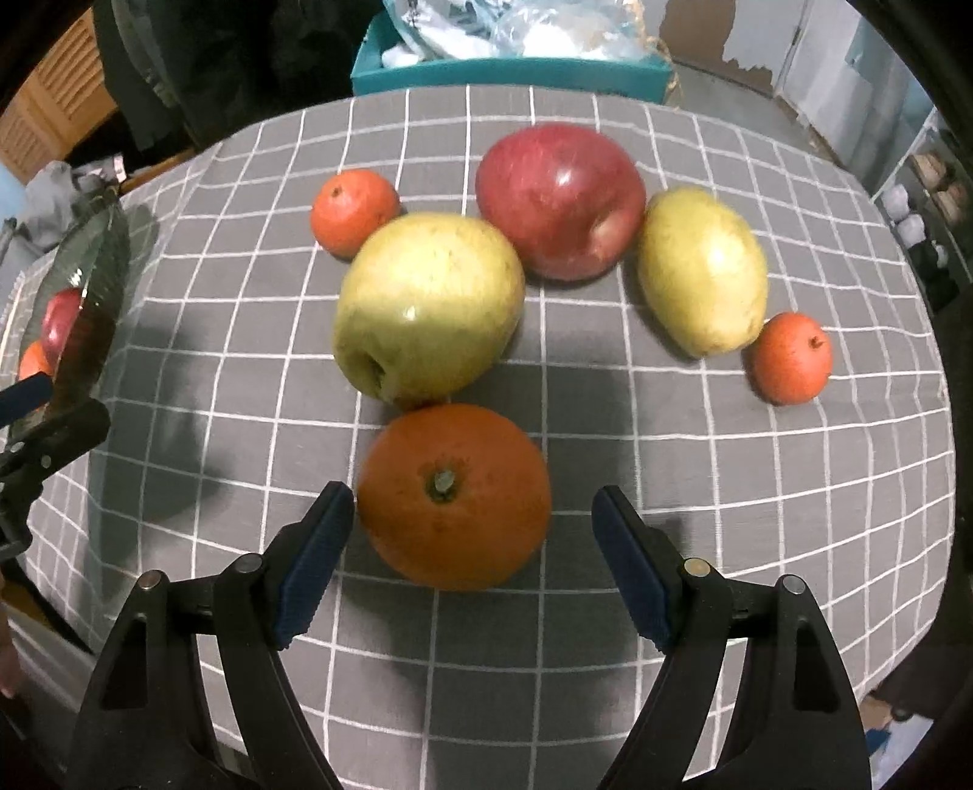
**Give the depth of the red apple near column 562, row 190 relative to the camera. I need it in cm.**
11.8 cm

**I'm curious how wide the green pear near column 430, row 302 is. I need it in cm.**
5.9 cm

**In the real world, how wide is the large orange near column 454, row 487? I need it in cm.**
5.9 cm

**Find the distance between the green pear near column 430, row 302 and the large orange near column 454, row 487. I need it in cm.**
5.2 cm

